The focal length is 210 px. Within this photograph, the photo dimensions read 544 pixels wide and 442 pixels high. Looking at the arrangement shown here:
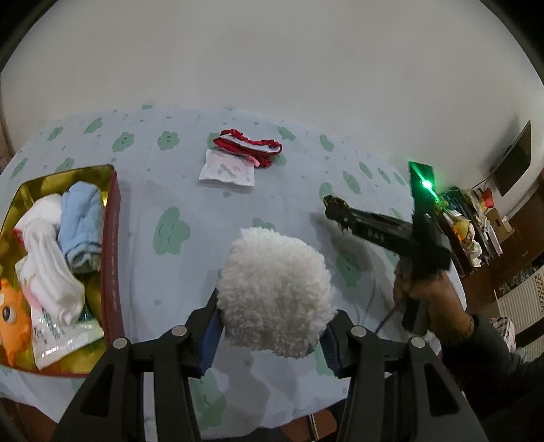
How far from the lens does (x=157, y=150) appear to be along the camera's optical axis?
0.991 ft

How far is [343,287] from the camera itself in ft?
0.863

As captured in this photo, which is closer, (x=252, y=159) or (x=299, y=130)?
(x=252, y=159)

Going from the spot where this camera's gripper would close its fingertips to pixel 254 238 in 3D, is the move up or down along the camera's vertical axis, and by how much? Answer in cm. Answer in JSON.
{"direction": "up", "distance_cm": 3.3}

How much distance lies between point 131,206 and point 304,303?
9.80 inches

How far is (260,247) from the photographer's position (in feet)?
0.338

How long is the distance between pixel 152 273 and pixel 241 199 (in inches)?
6.28

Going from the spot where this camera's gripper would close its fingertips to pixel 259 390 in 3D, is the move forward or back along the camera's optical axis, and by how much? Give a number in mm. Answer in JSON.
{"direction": "forward", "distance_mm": 27}

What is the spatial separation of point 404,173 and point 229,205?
0.839 meters

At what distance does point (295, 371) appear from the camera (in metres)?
0.180

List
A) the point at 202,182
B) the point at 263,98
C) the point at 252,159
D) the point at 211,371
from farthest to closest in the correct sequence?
the point at 263,98 > the point at 252,159 > the point at 202,182 > the point at 211,371

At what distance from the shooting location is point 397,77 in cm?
39.1

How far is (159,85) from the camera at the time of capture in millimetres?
345

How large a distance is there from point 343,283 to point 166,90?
21.26 inches

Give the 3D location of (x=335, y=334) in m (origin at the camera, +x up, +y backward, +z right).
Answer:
(-0.041, -0.075, 0.027)

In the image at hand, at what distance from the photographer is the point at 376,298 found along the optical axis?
27.0 centimetres

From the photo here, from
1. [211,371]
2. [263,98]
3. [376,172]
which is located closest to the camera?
[211,371]

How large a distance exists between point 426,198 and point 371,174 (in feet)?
1.249

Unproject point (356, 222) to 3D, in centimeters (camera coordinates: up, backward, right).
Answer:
(1.4, -22.6, 10.1)

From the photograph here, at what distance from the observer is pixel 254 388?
15.8 cm

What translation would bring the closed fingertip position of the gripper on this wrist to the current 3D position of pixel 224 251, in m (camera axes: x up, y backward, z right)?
(0.015, -0.108, -0.051)

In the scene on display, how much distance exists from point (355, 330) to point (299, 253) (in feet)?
0.144

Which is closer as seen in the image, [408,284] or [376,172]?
[408,284]

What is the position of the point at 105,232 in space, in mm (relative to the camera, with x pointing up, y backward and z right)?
(2, -150, -151)

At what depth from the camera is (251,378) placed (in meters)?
0.163

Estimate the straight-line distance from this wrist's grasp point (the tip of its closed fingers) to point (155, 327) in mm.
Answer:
124
